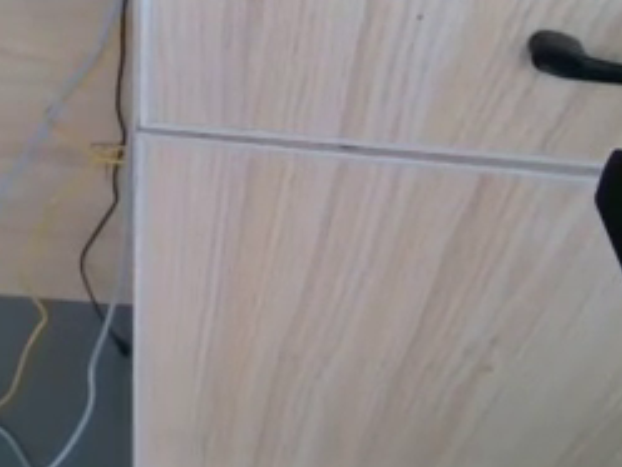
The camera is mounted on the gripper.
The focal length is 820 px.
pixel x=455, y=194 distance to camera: 39.8cm
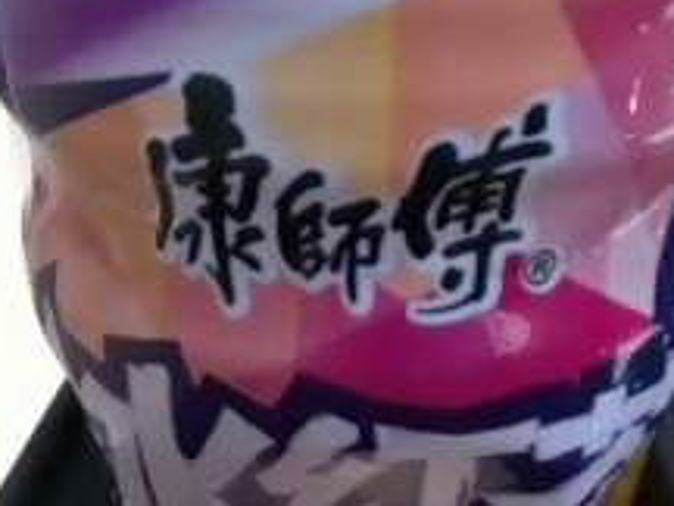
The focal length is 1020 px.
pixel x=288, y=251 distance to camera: 6.7cm
